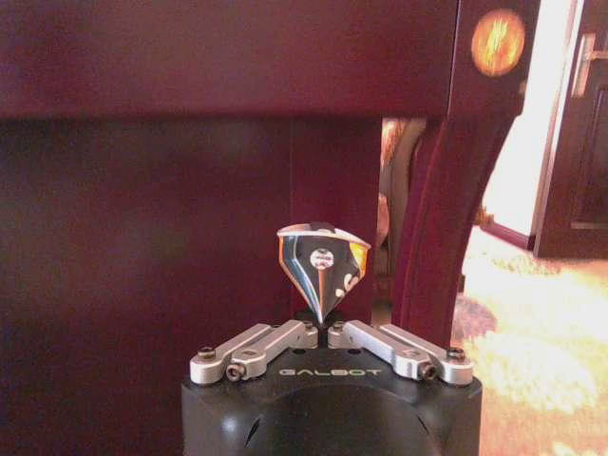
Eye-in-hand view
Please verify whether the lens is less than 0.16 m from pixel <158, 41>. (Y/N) N
